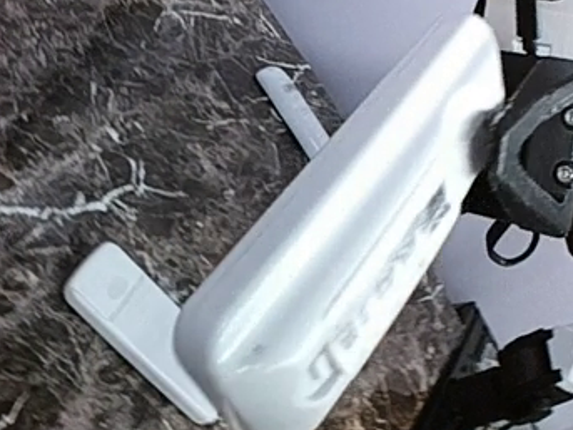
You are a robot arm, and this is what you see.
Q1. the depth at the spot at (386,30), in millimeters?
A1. 768 mm

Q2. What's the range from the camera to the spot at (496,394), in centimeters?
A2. 57.5 cm

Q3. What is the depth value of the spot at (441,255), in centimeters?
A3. 82.0 cm

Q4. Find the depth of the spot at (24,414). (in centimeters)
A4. 28.2 cm

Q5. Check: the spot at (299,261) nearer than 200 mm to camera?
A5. yes

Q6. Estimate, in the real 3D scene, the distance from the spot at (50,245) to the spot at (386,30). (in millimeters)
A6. 582 mm

